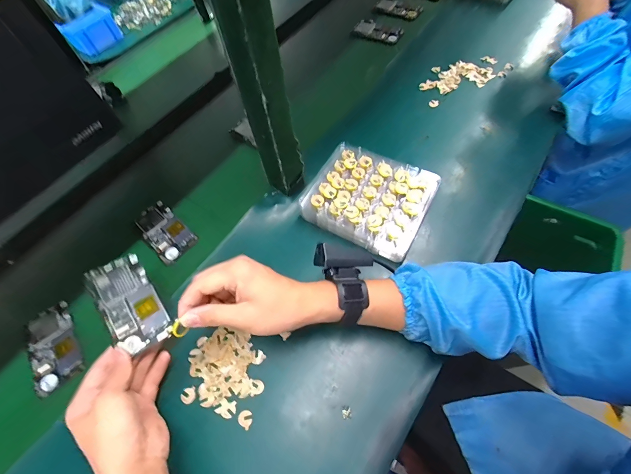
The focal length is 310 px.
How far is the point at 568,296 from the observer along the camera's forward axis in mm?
300

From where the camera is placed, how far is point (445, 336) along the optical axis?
350mm

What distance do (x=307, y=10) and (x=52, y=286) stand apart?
125.6 centimetres

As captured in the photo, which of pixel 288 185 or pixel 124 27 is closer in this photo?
pixel 288 185

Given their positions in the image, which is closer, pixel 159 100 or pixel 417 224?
pixel 417 224

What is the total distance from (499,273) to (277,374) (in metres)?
0.295

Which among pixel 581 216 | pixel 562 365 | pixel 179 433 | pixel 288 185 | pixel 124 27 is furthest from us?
pixel 124 27

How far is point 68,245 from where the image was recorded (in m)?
0.580

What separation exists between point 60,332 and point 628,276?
68.7 centimetres

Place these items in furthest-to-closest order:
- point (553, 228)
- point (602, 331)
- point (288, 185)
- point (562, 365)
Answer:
1. point (553, 228)
2. point (288, 185)
3. point (562, 365)
4. point (602, 331)

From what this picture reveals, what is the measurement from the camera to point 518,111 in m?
0.657

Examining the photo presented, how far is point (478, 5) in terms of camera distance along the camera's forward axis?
0.798 metres

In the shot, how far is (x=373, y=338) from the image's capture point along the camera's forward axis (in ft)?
1.339

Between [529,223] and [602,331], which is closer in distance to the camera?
[602,331]

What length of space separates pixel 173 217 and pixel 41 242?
25.3 centimetres

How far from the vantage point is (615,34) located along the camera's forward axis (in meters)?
0.498

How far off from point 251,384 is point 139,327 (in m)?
0.156

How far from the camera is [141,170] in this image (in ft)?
2.036

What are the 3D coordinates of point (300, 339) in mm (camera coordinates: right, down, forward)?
(-19, 137, 414)

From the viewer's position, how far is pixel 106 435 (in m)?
0.287

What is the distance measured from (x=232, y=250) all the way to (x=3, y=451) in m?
0.384

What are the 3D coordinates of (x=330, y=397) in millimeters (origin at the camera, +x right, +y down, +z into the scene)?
(18, 196, 379)

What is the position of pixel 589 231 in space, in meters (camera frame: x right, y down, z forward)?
(0.552, -0.011, 0.623)
